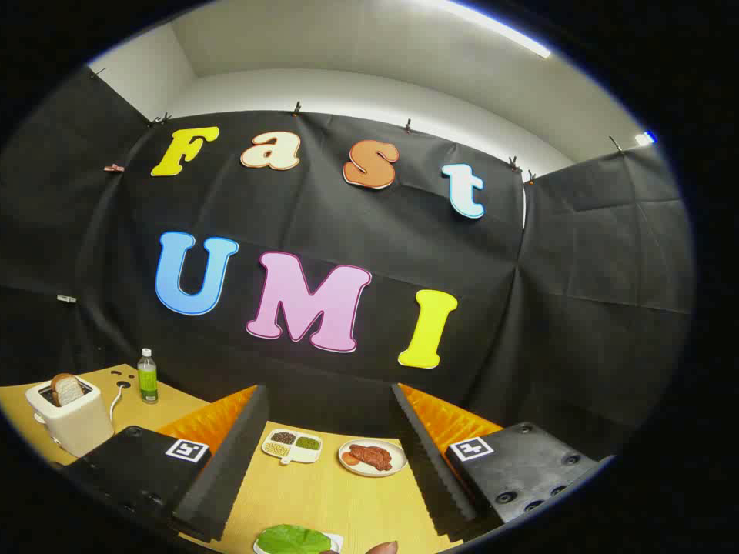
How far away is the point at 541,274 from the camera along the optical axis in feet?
2.765

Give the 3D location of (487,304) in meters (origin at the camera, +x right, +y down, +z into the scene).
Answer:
(0.448, 0.111, 0.874)

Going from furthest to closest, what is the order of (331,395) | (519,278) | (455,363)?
(519,278) > (455,363) > (331,395)

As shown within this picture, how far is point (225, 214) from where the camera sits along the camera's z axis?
748mm

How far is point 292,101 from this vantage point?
891mm

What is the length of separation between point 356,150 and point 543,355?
113.6cm

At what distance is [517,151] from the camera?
1.065m

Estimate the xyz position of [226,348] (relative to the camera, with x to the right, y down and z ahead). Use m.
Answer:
(-0.456, 0.268, 0.691)

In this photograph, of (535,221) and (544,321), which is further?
(535,221)

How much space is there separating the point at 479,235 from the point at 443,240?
6.70 inches

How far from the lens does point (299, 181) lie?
0.806 metres

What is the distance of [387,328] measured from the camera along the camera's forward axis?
0.791 metres

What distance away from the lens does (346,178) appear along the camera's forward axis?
2.743 ft

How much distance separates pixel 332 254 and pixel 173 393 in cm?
78.3

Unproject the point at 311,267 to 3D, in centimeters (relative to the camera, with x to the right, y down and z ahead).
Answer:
(-18.0, -3.5, 77.3)

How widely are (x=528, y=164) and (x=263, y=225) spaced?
54.80 inches

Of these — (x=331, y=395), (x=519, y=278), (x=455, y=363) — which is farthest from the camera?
(x=519, y=278)

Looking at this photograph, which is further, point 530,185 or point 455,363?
point 530,185

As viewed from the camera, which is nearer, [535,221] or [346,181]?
[346,181]

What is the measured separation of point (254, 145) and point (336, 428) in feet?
4.107

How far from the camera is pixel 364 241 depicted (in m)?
0.814

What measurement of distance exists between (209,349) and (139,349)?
347mm

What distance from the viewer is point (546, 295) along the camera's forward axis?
31.47 inches
